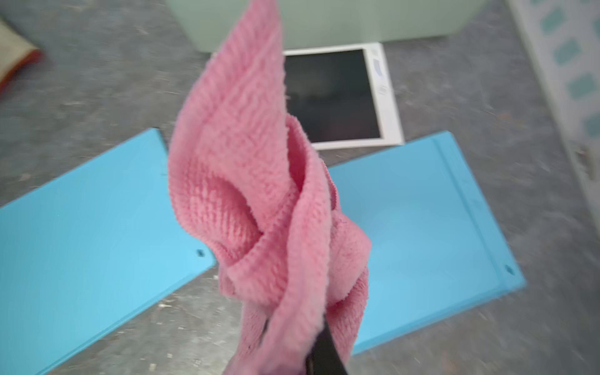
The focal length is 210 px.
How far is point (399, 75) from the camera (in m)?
0.317
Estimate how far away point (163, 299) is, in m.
0.238
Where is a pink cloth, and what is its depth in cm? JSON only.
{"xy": [253, 190], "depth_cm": 6.5}
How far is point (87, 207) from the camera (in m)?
0.263
